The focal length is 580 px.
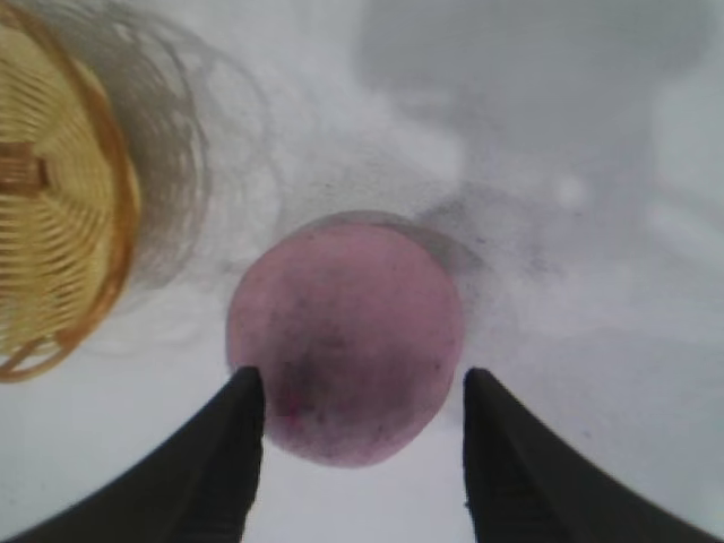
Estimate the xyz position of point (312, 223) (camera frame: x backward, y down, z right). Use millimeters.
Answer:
(-173, -11, -16)

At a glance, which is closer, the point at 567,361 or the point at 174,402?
the point at 567,361

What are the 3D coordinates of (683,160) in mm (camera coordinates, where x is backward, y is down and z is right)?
(-146, -25, 79)

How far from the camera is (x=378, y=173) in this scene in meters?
0.165

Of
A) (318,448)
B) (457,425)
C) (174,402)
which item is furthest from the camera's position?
(174,402)

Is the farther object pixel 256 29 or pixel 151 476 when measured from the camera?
pixel 256 29

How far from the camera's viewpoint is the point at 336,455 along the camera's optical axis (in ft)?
0.435

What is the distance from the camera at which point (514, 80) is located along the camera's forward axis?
5.98 inches

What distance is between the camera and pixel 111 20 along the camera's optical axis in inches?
6.88

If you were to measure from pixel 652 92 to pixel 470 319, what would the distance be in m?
0.075

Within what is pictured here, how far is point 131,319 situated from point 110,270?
45mm

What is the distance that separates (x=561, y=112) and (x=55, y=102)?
0.462 ft

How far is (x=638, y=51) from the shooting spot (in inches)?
5.67

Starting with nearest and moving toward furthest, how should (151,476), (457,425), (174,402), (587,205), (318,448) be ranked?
(151,476) → (318,448) → (587,205) → (457,425) → (174,402)

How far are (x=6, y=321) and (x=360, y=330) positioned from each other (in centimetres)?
12.2

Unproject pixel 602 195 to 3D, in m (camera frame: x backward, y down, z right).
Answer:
(-0.152, -0.017, 0.062)

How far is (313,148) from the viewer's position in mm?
168

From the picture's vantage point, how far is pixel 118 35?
0.575ft

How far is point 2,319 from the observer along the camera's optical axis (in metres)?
0.181

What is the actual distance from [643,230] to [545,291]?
0.029 meters

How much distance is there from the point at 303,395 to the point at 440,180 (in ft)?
0.233

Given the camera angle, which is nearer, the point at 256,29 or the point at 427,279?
the point at 427,279

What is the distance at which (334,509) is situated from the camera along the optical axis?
0.636 feet
